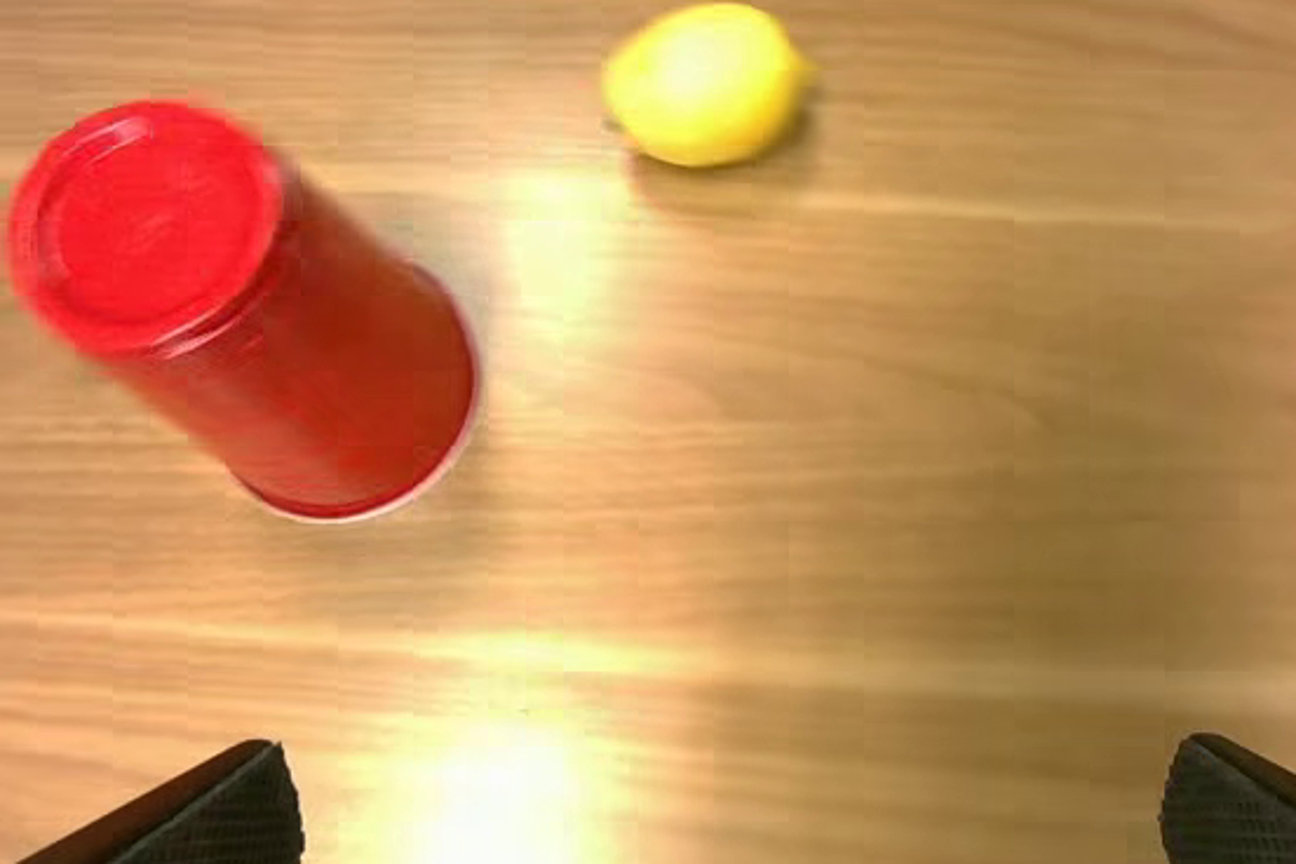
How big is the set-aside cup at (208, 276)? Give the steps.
Actual size ≈ 13.5 cm
Edge pixels: (48, 146), (443, 468)
Apparent size = √((443 - 48)² + (468 - 146)²) = 510 px
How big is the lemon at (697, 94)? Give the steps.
Actual size ≈ 6.2 cm
Edge pixels: (628, 142), (787, 33)
Apparent size = √((787 - 628)² + (142 - 33)²) = 193 px
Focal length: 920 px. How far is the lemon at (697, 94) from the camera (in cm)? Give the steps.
Depth = focal length · actual size / apparent size = 920 · 6.2 / 193 = 29.6 cm
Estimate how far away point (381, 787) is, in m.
0.284
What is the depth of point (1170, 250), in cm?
32.3
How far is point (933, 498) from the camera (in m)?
0.304
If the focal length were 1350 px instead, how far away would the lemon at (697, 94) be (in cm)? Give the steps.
Depth = focal length · actual size / apparent size = 1350 · 6.2 / 193 = 43.4 cm
